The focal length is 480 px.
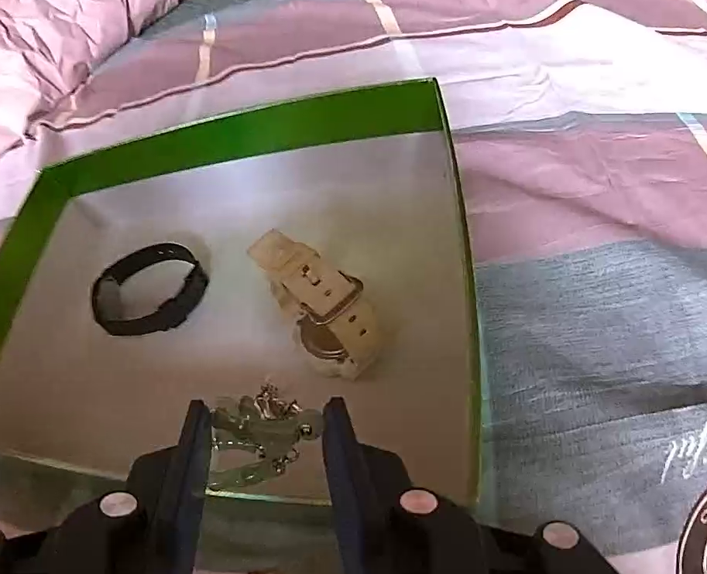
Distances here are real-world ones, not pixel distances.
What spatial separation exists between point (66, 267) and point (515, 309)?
11.71 inches

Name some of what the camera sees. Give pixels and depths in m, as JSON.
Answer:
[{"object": "green pendant", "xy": [261, 432], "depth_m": 0.133}]

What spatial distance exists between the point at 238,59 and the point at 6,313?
0.35 m

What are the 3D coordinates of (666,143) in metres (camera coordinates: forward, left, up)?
(0.269, -0.222, 0.097)

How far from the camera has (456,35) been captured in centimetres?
39.2

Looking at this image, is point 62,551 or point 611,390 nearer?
point 62,551

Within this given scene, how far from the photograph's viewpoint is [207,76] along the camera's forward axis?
45.0cm

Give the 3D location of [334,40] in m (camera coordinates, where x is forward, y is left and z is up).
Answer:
(0.434, 0.011, 0.246)

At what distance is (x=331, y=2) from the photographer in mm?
484

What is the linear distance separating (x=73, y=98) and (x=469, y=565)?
66.7 cm

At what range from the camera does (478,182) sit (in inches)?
11.03

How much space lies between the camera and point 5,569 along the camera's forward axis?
51mm

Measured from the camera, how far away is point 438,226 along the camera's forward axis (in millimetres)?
267

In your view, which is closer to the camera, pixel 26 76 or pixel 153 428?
pixel 153 428

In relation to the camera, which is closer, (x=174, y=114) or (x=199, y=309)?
(x=199, y=309)

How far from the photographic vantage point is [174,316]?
10.30 inches

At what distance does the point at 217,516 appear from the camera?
19.9 centimetres

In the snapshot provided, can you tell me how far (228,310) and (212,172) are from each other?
0.302ft
